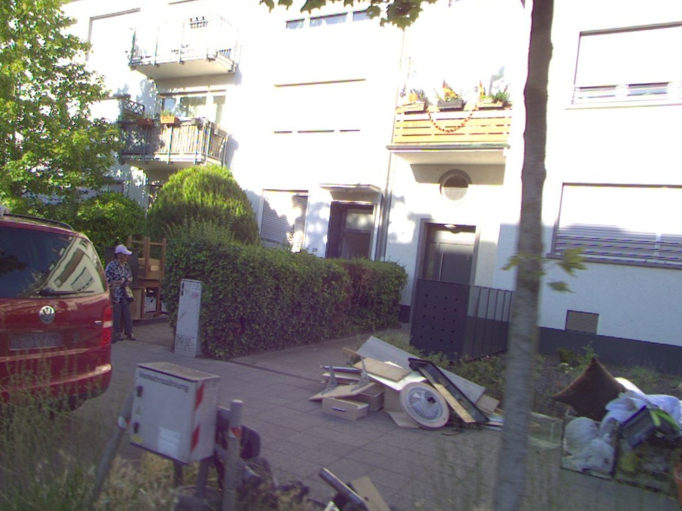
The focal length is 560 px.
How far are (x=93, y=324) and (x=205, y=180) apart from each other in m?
10.8

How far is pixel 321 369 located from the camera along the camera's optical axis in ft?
26.7

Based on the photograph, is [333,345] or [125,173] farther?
[125,173]

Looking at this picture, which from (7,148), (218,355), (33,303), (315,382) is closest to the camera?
(33,303)

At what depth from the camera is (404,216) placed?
48.3 feet

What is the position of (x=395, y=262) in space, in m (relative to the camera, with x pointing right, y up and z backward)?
(1.37, -0.19, -14.70)

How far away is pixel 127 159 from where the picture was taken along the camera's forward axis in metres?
17.6

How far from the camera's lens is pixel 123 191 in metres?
19.5

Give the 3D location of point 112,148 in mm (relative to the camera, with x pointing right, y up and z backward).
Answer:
(-6746, 3045, -16223)

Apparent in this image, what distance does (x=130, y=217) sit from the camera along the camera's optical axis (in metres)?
16.5

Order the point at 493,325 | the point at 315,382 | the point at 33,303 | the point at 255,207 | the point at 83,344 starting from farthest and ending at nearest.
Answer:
the point at 255,207, the point at 493,325, the point at 315,382, the point at 83,344, the point at 33,303

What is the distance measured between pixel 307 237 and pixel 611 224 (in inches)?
302

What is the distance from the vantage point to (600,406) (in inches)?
208

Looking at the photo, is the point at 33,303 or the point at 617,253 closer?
the point at 33,303

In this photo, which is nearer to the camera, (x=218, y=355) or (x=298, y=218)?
(x=218, y=355)

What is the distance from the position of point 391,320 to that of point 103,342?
31.7ft

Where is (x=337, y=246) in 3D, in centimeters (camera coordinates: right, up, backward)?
(-13, 23, -1589)

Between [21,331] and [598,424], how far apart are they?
16.2ft

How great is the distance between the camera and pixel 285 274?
863 centimetres

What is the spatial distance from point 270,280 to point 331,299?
2.00 m

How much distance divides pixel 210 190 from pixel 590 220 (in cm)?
880

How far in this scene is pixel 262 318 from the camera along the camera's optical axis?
8.38 metres

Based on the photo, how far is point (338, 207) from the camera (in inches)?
624
